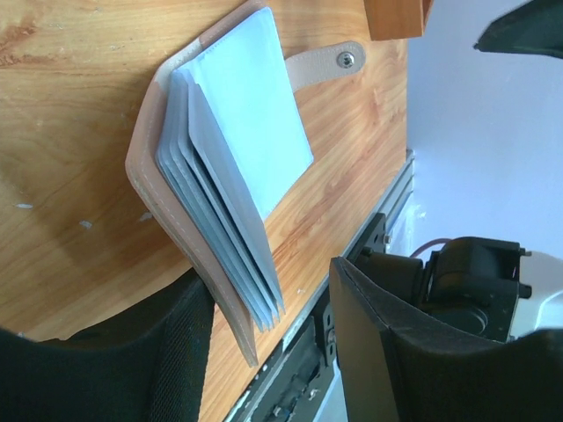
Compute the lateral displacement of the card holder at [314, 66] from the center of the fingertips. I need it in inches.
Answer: About 0.8 inches right, I think.
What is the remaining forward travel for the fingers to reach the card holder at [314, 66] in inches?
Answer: Close to 5.6 inches.
